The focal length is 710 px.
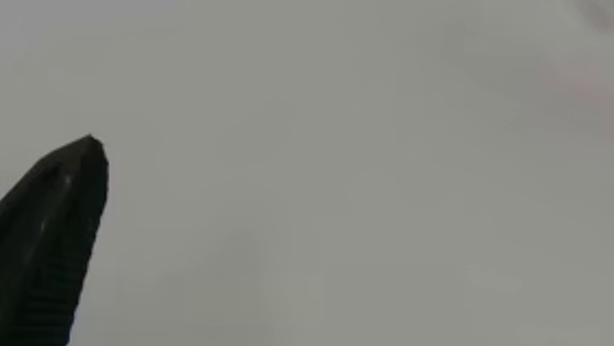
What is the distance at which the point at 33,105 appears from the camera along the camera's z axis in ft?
1.300

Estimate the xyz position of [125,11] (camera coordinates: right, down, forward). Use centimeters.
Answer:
(-12.0, -10.7, 46.9)

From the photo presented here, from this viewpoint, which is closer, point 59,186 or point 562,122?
point 59,186

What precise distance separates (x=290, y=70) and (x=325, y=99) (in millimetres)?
34

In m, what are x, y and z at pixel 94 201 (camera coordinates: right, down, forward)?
(-0.034, 0.005, 0.112)

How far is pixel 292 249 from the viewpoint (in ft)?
1.021

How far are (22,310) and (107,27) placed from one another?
399 millimetres

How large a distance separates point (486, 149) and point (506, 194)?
0.033 meters

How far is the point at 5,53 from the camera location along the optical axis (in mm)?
438

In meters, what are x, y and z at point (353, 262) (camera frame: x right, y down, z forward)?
(0.021, 0.039, 0.305)

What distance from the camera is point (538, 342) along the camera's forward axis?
27.1 cm

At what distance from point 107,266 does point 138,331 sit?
0.039 m

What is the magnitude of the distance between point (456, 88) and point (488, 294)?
5.65 inches

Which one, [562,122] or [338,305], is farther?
[562,122]

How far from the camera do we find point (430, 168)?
13.61 inches

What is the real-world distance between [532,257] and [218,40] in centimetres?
23.7

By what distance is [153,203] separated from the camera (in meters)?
0.336

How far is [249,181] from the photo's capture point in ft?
1.128

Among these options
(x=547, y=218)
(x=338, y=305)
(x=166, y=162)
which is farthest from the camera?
(x=166, y=162)

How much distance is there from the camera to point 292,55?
0.424 metres

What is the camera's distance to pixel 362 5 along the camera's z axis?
46.2 cm

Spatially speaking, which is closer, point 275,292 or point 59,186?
point 59,186

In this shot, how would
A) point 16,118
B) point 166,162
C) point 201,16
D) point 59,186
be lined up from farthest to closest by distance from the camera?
point 201,16 → point 16,118 → point 166,162 → point 59,186
